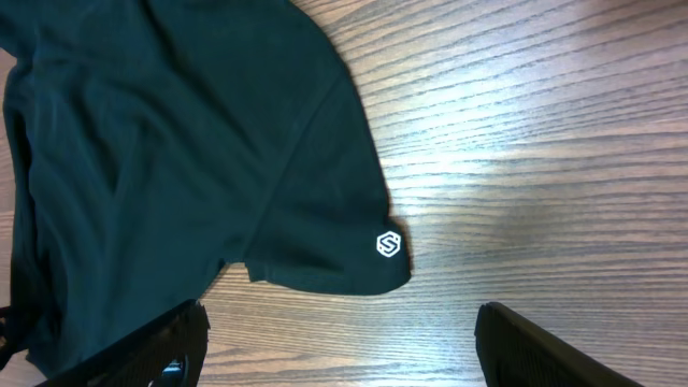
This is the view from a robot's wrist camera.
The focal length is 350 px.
Q: To get the black fabric at (195, 157) onto the small round white logo at (388, 240), is the required image direction down or up?
A: Down.
Q: hey, in this photo is the black fabric at (195, 157) on the left or right side of the small round white logo at (388, 240)?
A: Left.
Q: Would a 8 centimeters advance along the gripper axis leave the fingertips short of the level of the small round white logo at (388, 240)?
A: Yes.
